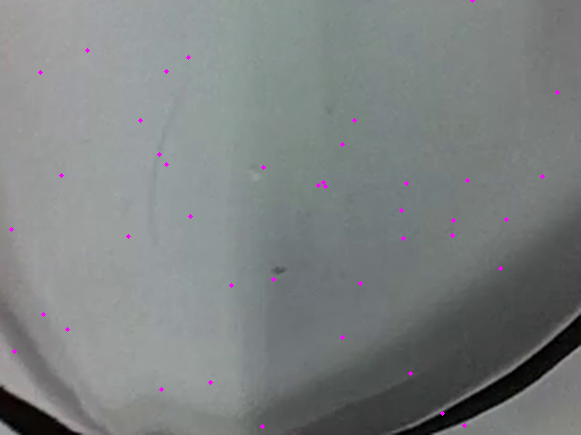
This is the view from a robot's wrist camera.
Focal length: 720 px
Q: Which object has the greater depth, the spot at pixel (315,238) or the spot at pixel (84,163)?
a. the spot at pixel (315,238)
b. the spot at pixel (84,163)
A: b
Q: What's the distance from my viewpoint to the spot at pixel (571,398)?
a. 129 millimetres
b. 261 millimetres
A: a
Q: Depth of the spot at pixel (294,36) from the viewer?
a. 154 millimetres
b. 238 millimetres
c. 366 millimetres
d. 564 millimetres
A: a
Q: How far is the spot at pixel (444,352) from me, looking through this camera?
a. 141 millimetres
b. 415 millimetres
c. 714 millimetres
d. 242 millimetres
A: a
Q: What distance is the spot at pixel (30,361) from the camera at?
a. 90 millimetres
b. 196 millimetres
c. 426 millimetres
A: b
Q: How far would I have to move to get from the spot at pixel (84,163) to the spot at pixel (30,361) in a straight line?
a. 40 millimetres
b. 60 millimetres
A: b
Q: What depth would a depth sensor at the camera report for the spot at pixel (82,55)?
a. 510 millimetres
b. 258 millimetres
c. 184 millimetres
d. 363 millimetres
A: c
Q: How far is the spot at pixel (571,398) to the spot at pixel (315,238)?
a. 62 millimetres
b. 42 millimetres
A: a
